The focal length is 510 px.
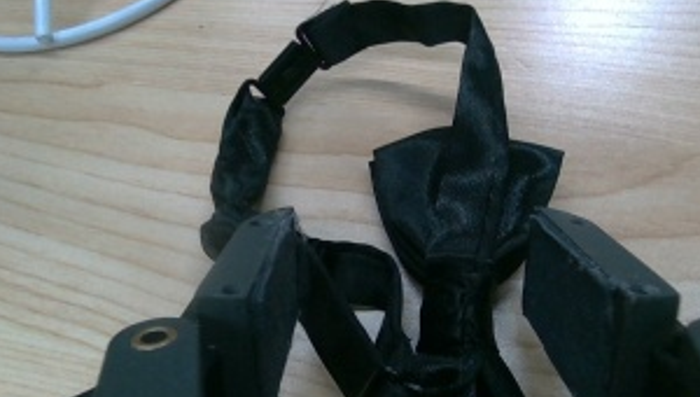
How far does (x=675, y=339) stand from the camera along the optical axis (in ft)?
0.216

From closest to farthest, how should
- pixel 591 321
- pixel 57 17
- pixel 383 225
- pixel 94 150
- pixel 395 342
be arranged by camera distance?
pixel 591 321 → pixel 395 342 → pixel 383 225 → pixel 94 150 → pixel 57 17

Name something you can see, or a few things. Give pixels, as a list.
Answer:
- black bow tie [470,293]

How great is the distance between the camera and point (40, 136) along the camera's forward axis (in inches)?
6.84

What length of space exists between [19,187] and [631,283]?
0.171 metres

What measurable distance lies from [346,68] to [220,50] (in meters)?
0.048

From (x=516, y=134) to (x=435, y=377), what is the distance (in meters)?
0.078

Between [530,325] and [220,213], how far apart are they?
0.074m

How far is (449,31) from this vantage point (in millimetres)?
135

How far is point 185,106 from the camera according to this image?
0.169 meters

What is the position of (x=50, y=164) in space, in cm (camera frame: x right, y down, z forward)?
(-9.5, -1.1, 16.6)

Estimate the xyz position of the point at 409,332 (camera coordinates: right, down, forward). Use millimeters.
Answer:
(14, 31, 115)

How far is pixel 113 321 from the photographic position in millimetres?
132

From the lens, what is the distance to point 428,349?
99mm

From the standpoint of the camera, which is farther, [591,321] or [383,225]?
[383,225]

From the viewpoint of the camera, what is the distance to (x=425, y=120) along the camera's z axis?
149mm

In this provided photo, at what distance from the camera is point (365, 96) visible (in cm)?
15.8

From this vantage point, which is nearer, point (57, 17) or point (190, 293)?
point (190, 293)
